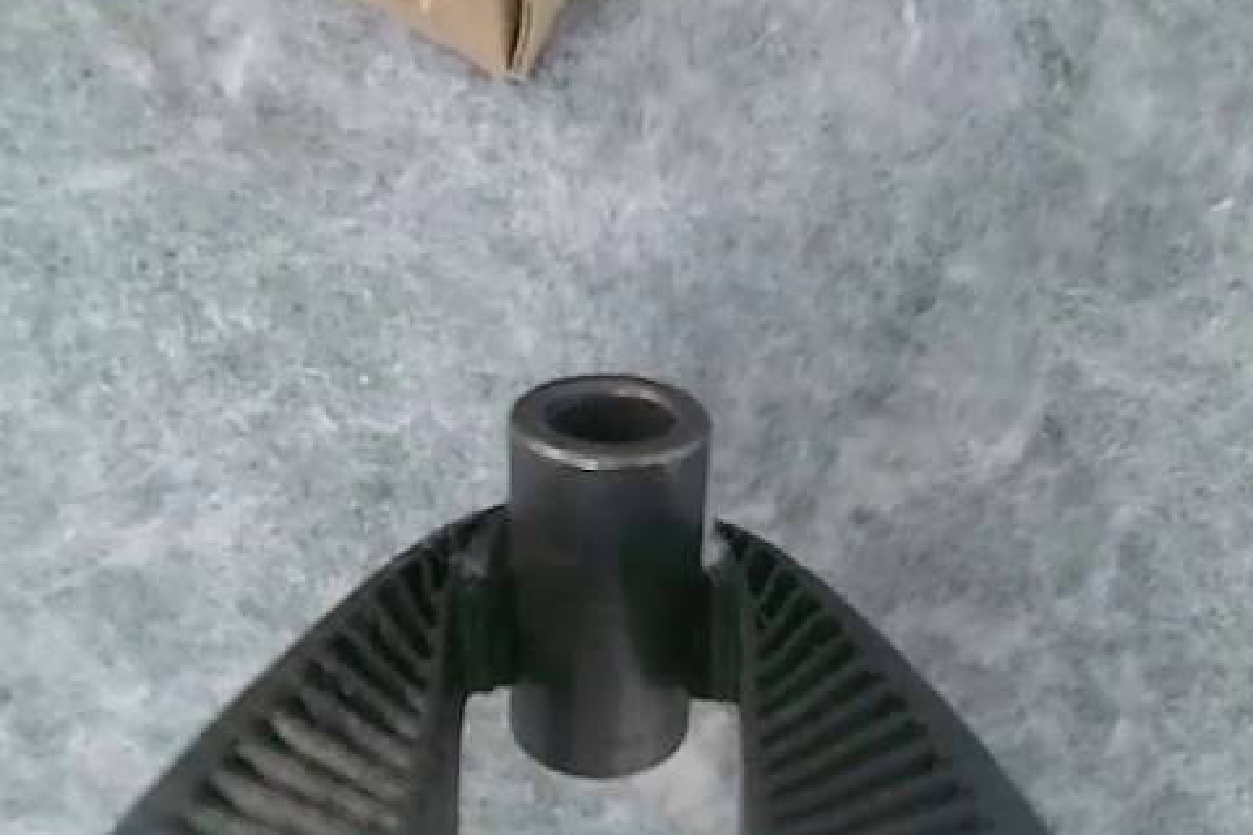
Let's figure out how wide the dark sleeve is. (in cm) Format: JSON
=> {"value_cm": 2.0}
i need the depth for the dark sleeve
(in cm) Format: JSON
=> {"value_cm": 10.9}
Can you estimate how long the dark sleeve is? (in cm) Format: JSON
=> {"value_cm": 4.1}
